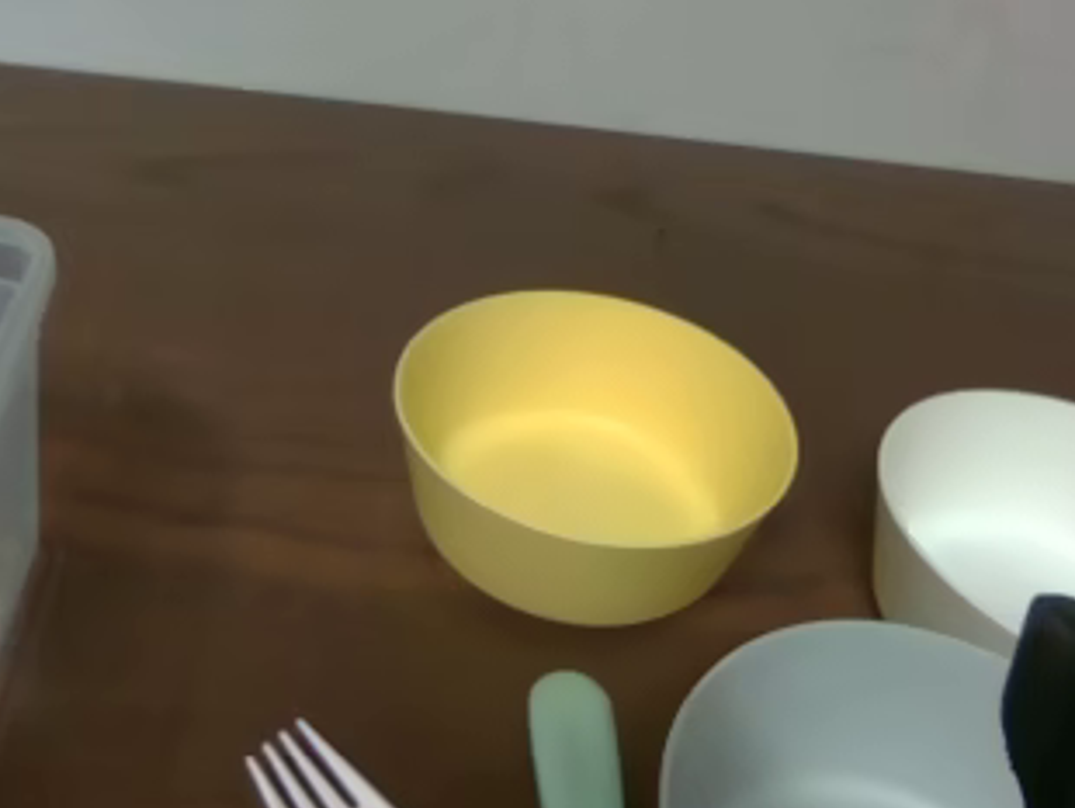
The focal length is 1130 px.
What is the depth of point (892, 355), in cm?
46.0
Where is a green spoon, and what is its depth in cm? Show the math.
Position in the image: (570, 705)
Edges: (537, 789), (620, 778)
Size in the image = √((620 − 537)² + (789 − 778)²) = 84 px
True size ≈ 2.1 cm
Depth = focal length × true size ÷ size in the image = 1130 × 2.1 ÷ 84 = 28.2 cm
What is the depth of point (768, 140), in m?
0.619
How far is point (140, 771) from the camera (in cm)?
26.8
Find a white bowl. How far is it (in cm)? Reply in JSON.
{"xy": [1045, 497], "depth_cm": 36.3}
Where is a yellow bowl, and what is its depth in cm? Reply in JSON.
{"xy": [598, 431], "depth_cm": 39.1}
